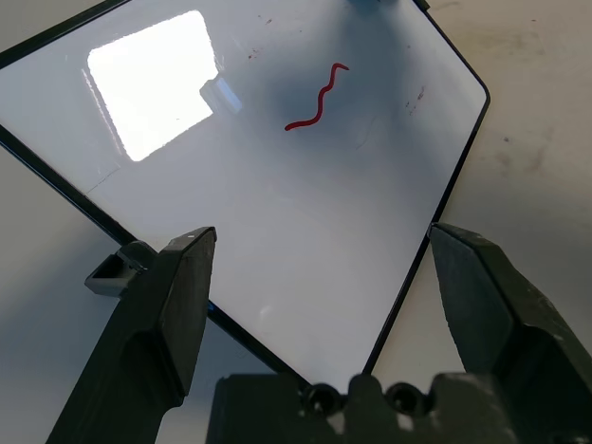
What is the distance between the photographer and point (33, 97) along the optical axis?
64mm

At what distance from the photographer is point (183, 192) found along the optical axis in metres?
0.075

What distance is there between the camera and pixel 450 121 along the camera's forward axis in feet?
0.474

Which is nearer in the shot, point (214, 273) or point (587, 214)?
point (214, 273)

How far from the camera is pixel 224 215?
79 millimetres

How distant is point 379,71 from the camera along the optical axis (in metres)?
0.127

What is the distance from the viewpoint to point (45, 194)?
0.122 metres

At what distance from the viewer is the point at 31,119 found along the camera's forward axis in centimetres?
6.3

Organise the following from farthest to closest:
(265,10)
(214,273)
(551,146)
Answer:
1. (551,146)
2. (265,10)
3. (214,273)

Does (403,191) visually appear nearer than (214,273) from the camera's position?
No

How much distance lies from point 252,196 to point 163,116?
0.99 inches

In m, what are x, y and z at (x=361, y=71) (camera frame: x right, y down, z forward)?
(0.021, -0.049, 0.122)

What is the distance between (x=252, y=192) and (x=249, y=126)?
0.017m

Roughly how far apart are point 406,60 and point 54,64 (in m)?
0.116

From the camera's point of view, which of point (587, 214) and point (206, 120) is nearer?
point (206, 120)

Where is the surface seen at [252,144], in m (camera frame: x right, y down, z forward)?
(-0.010, -0.018, 0.089)

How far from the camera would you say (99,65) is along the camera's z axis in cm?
7.3

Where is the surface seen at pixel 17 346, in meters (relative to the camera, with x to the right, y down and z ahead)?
(-0.074, 0.033, 0.098)

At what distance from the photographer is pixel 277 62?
0.102 metres

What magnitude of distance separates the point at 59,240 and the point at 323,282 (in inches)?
3.31

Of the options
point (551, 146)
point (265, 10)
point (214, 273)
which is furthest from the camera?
point (551, 146)

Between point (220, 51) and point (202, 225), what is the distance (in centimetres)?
4.5

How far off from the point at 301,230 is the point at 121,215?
0.131ft
